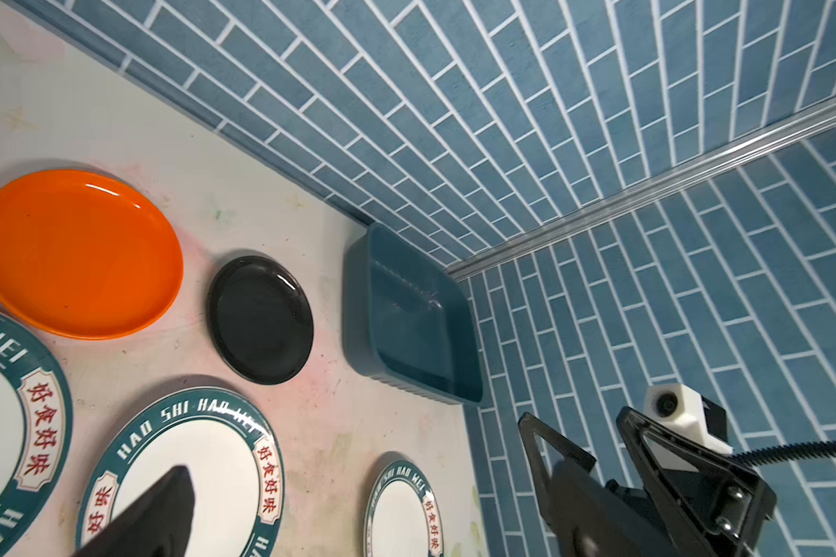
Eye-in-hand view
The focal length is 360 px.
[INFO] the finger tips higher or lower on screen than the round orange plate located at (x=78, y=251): lower
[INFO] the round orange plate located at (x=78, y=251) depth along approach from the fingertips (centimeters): 23.1
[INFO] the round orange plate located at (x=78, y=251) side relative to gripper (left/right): left
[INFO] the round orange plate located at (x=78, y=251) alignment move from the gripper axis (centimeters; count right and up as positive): [-26.1, -4.9]
